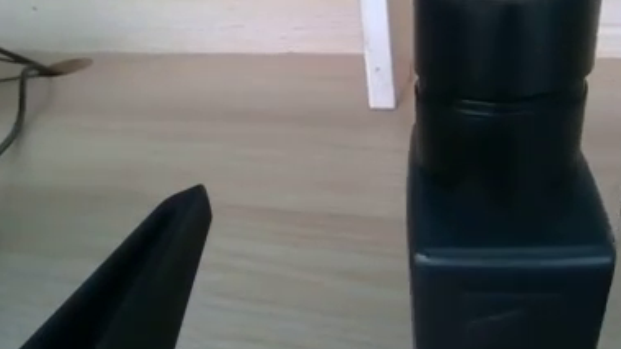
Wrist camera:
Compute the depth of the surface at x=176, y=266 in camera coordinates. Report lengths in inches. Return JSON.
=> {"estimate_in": 4.0}
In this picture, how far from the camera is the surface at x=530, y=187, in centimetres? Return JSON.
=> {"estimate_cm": 8.2}
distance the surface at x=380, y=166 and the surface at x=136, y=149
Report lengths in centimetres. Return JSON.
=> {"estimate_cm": 16.2}
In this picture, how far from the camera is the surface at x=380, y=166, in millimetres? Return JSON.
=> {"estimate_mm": 281}
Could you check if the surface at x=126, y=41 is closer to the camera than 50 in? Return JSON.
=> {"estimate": true}
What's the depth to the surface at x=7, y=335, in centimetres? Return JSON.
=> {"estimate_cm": 22.9}
